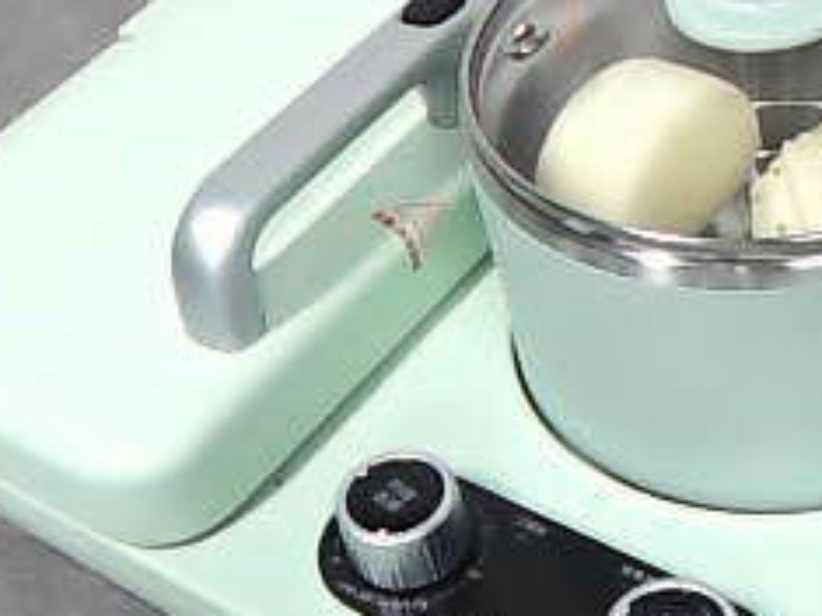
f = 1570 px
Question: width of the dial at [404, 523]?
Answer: It's about 3.2 centimeters across.

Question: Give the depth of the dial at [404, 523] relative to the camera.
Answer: Somewhere near 40.6 centimeters.

